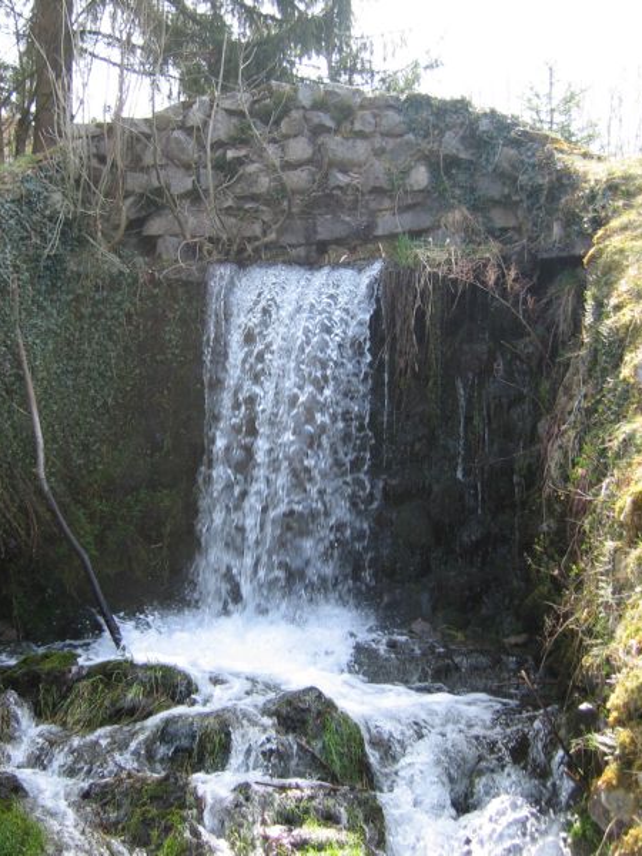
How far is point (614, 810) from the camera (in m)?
3.457
